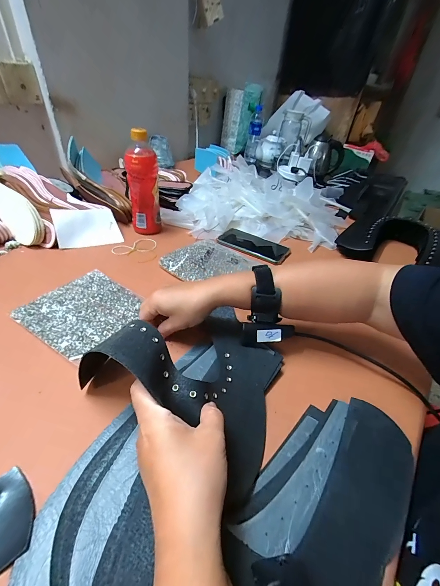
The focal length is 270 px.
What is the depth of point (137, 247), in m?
0.577
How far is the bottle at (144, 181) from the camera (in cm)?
57.8
